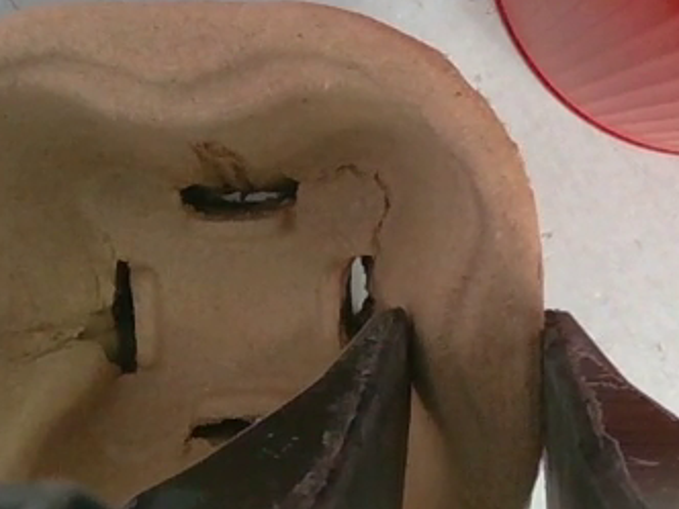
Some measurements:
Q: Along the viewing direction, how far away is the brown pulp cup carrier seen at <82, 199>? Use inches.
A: 6.9 inches.
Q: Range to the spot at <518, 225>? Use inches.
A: 5.0 inches.
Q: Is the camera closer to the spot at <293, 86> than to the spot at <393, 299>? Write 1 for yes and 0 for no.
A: 1
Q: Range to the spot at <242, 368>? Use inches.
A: 7.5 inches.
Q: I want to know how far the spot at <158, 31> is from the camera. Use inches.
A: 5.3 inches.
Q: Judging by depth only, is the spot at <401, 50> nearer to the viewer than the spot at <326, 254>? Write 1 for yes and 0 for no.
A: 1
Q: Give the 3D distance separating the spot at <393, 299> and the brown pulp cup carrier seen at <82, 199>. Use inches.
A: 2.4 inches.
